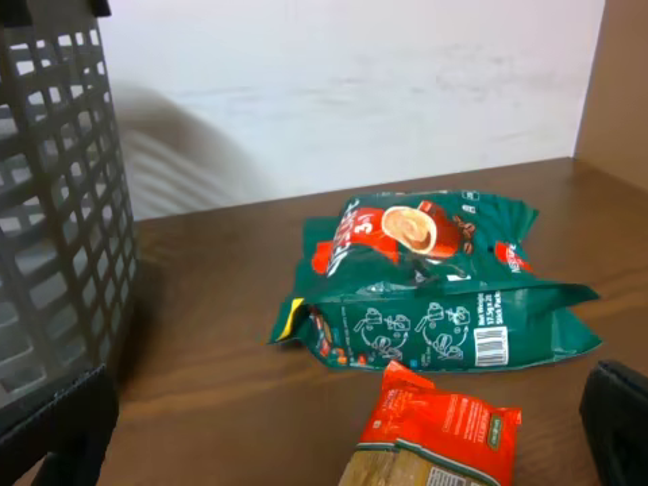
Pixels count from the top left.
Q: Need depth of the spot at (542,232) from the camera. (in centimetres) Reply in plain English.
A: In camera coordinates, the spot at (542,232) has a depth of 49.4 cm.
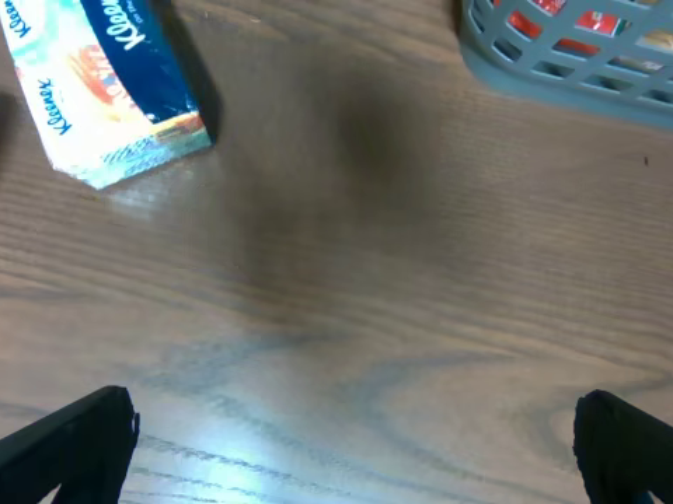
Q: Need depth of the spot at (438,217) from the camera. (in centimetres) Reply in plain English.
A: In camera coordinates, the spot at (438,217) has a depth of 28.8 cm.
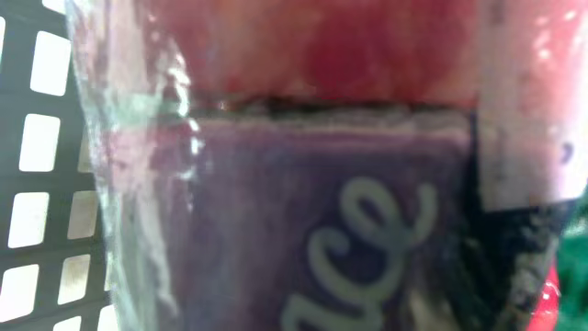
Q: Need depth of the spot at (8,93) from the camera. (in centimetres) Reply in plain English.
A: In camera coordinates, the spot at (8,93) has a depth of 23.6 cm.
